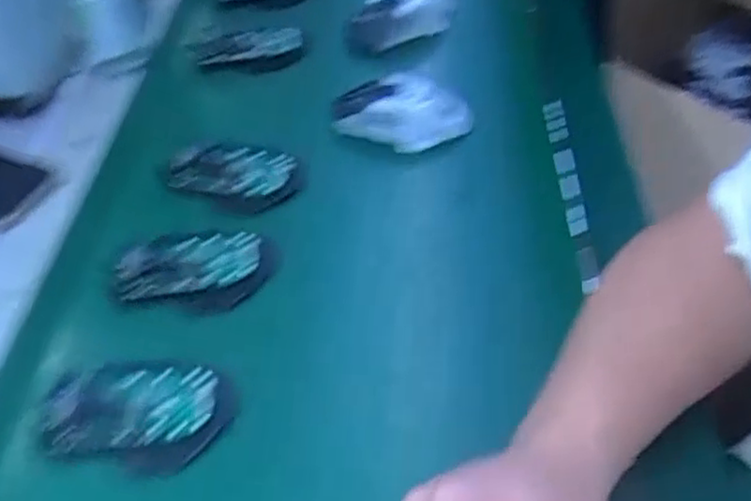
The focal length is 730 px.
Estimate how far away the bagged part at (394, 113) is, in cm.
63.7
